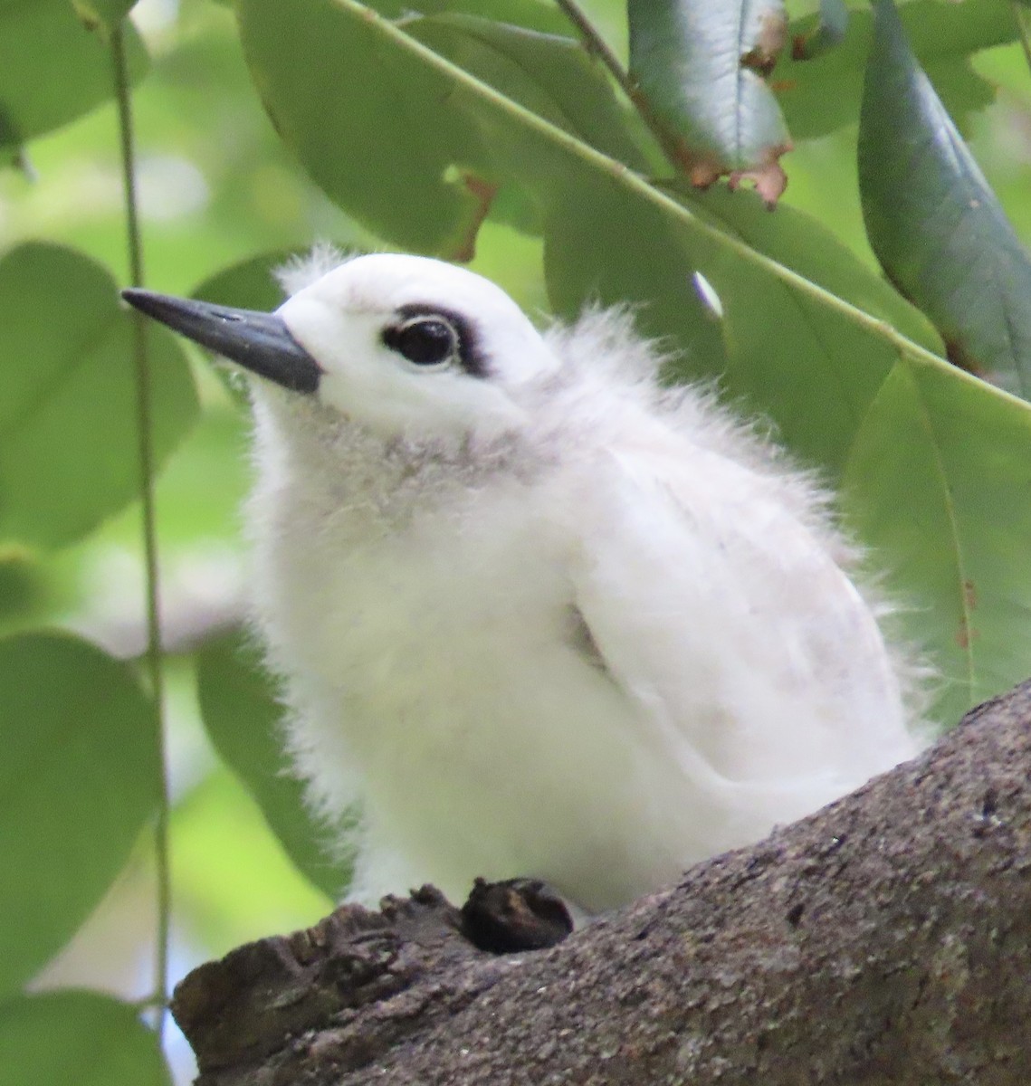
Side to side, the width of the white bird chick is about 9.0 centimeters.
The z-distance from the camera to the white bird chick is 38.3 centimeters.
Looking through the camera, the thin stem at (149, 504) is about 42.7 centimeters away.
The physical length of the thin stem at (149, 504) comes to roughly 16.0 centimeters.
